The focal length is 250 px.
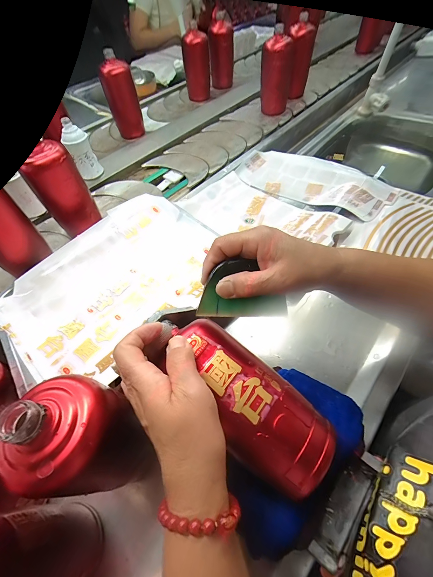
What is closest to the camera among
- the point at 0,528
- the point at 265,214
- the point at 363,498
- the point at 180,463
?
the point at 180,463

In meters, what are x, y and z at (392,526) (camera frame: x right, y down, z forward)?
(0.123, 0.167, 0.176)

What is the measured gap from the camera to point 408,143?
0.818m

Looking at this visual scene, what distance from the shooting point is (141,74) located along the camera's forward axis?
120.1 cm

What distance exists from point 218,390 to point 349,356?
231 mm

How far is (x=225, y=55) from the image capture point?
890 mm

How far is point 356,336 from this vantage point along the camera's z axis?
355 millimetres

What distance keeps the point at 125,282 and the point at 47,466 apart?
0.887 feet

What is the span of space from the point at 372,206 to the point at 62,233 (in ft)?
2.084

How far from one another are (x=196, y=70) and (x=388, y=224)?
2.783ft

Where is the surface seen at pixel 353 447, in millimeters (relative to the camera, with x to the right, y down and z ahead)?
(136, 158, 249)

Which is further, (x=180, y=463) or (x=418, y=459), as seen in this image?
(x=418, y=459)

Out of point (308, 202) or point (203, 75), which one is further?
point (203, 75)

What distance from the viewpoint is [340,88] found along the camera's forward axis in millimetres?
852

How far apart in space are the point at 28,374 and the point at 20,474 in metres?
0.189

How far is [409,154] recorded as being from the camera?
2.346ft

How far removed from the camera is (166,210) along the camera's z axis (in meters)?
0.486

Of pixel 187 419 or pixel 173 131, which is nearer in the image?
pixel 187 419

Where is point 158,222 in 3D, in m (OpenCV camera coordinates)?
(-0.110, -0.125, 0.475)

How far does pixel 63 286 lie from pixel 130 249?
0.122 metres

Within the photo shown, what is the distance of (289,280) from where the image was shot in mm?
211

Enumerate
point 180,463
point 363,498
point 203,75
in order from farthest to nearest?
point 203,75 → point 363,498 → point 180,463

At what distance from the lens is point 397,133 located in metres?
0.816
